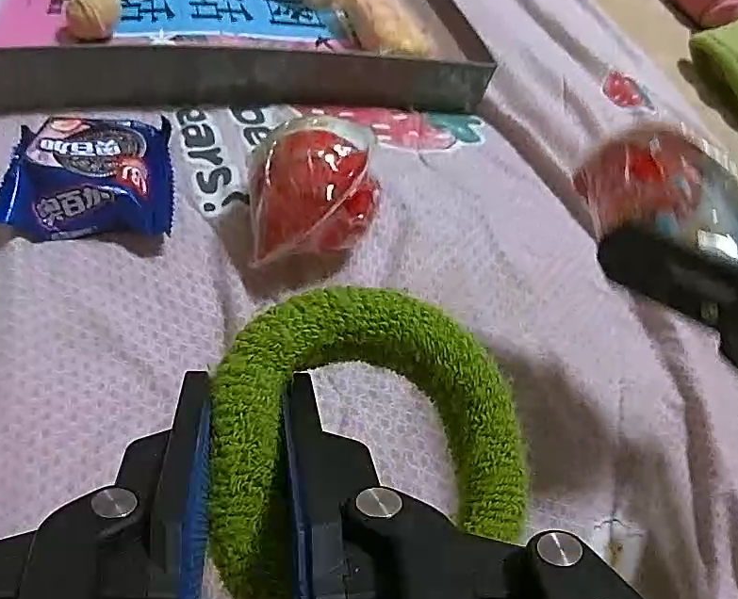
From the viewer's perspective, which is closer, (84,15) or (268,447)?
(268,447)

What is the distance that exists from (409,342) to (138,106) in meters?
0.224

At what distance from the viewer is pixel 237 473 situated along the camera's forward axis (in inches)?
4.01

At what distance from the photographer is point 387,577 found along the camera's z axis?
2.95 inches

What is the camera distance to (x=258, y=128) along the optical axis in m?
0.285

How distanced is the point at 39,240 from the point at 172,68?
11.9 cm

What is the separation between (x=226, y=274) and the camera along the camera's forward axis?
21.9cm

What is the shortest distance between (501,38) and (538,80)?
5.2 centimetres

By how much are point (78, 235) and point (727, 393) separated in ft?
1.035

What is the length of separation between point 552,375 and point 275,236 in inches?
4.89

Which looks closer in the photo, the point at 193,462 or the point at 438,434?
the point at 193,462

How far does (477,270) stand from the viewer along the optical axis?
0.824 ft

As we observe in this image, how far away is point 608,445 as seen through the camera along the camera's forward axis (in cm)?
21.9

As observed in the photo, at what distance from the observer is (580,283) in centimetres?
27.0

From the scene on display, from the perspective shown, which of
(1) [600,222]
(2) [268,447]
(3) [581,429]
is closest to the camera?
(2) [268,447]

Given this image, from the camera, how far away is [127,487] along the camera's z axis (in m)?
0.084

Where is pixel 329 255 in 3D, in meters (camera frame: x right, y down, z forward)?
(-0.016, -0.018, 0.235)

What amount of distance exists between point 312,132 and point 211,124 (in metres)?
0.095

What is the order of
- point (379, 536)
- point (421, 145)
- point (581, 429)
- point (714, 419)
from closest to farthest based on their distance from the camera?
1. point (379, 536)
2. point (581, 429)
3. point (714, 419)
4. point (421, 145)

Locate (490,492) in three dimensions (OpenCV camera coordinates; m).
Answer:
(0.027, 0.041, 0.119)

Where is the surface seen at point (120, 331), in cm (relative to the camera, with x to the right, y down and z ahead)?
(-8.6, 1.2, 19.1)

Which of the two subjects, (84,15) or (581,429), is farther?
(84,15)

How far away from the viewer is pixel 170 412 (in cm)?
17.8
